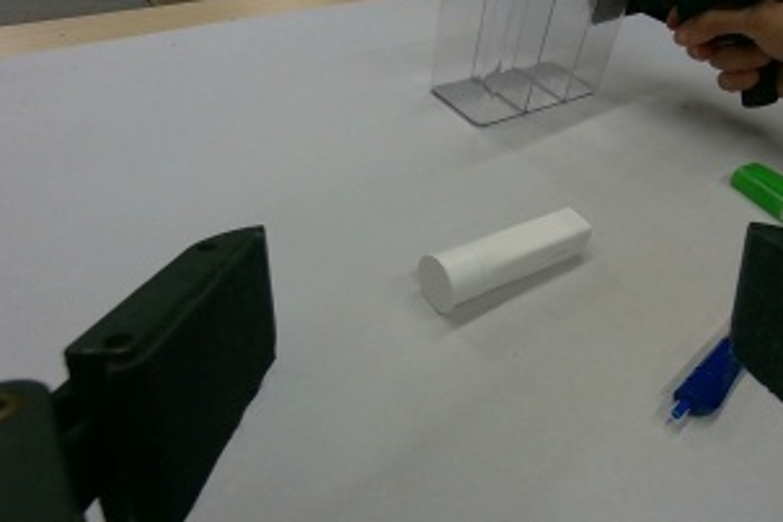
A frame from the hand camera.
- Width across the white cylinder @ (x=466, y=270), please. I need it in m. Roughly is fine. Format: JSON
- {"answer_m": 0.02}
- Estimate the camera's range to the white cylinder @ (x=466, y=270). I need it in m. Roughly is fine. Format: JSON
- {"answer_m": 0.24}
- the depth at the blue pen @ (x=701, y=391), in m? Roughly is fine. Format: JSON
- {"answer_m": 0.23}
